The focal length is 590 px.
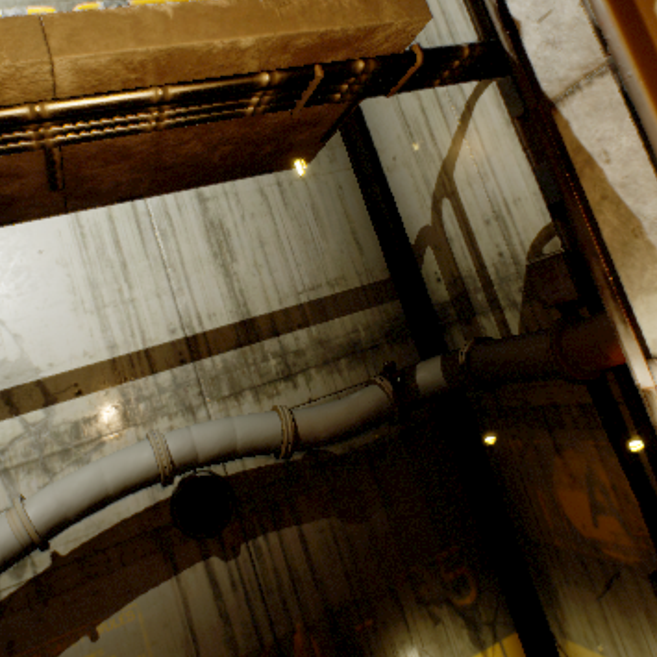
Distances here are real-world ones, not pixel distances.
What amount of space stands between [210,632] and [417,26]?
7.35 meters

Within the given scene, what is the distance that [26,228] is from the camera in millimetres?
7494

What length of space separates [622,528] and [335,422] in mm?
3368

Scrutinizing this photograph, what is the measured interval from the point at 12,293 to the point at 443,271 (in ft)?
19.3

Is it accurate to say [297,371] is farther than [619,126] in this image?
Yes

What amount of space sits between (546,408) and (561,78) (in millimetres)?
5381

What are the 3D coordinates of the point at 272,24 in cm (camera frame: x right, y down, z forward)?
(-28, -149, 275)

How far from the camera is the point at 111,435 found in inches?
298

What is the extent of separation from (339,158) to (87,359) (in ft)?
16.4

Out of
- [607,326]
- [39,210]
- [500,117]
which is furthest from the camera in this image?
[500,117]

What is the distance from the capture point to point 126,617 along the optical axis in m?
7.35

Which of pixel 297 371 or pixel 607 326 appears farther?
pixel 297 371

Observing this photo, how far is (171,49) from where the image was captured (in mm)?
2558

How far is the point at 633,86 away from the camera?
7.95 ft

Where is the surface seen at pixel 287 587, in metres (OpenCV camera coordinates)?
(-0.59, 3.37, 8.16)

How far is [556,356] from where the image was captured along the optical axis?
19.8 ft

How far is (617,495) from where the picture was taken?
23.3 feet

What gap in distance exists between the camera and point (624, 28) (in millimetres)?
2413

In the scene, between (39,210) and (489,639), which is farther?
(489,639)

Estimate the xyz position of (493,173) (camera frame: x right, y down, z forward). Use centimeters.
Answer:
(195, -190, 718)

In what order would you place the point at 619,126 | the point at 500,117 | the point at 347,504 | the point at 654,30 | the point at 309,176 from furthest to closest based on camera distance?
the point at 309,176, the point at 347,504, the point at 500,117, the point at 619,126, the point at 654,30

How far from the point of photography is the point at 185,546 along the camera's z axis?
773cm

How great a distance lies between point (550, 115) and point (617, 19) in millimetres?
688
